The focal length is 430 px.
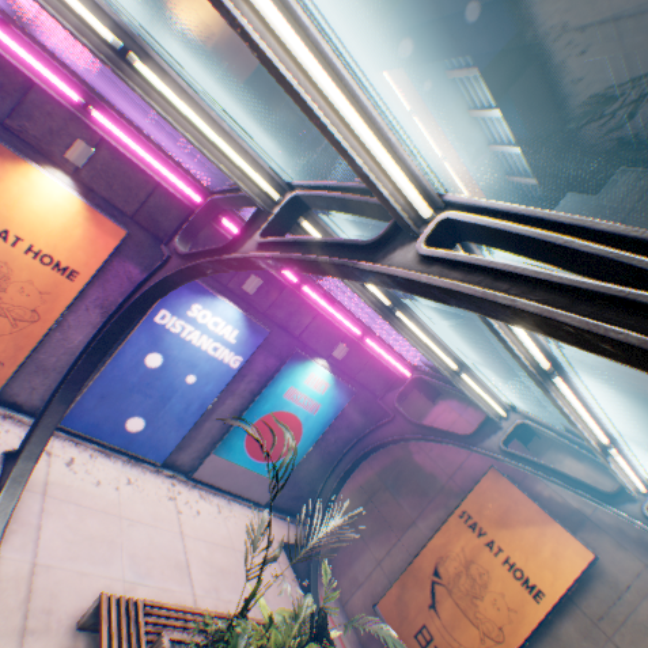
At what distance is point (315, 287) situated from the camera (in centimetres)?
1000

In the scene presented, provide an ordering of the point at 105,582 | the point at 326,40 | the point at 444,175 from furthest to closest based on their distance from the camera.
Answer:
the point at 444,175 → the point at 326,40 → the point at 105,582

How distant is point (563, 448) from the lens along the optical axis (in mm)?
10093

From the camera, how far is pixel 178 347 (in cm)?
1005

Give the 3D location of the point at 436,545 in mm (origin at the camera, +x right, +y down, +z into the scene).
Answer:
(2619, 5121, 10022)

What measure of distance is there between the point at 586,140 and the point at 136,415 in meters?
14.0

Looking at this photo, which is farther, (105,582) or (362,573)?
(362,573)

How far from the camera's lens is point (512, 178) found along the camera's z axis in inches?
709

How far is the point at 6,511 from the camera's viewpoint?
6866 mm

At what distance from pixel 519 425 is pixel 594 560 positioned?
275 centimetres

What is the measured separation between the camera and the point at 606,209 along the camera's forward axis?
1269 cm

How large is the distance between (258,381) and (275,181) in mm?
6791

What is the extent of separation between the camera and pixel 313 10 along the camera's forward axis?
12.7 m

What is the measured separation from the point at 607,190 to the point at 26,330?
1566cm

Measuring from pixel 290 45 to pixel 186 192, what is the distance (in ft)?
19.8

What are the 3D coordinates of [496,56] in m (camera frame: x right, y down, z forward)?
(4.54, -7.04, 11.29)

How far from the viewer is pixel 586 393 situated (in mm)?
10392

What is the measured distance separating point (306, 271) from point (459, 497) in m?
9.02

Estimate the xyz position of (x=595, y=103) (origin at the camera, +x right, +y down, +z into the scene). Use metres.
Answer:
(7.50, -6.08, 11.80)

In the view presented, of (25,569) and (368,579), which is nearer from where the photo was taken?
(25,569)

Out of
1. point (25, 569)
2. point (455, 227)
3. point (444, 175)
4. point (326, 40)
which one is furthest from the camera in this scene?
point (444, 175)

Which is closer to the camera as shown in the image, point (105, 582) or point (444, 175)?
point (105, 582)

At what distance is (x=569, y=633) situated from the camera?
8300 mm
